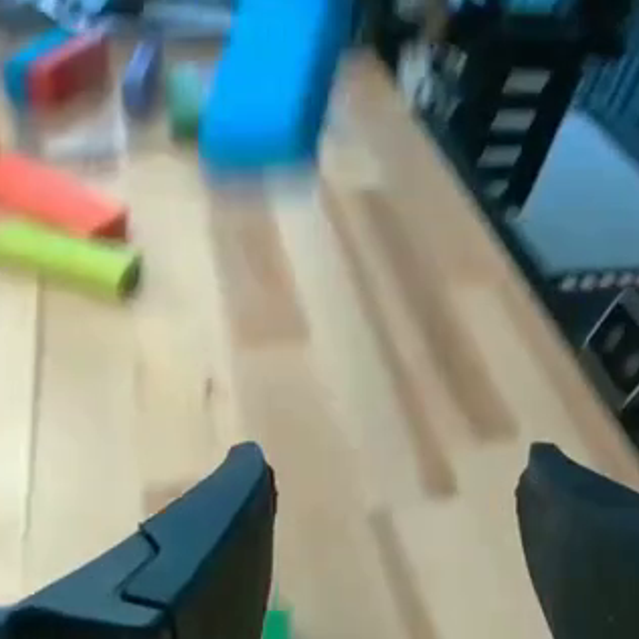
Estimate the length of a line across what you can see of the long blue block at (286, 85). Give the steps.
Actual span ≈ 2.5 cm
Edge pixels: (217, 67), (328, 97)
Apparent span = sqrt((328 - 217)^2 + (97 - 67)^2) = 115 px
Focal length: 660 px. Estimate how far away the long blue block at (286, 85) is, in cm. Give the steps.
Depth = focal length * actual span / apparent span = 660 * 2.5 / 115 = 14.3 cm
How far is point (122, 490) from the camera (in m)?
0.266
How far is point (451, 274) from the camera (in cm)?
39.5
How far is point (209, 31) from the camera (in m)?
0.563
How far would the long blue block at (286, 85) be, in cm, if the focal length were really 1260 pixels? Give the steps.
Depth = focal length * actual span / apparent span = 1260 * 2.5 / 115 = 27.4 cm
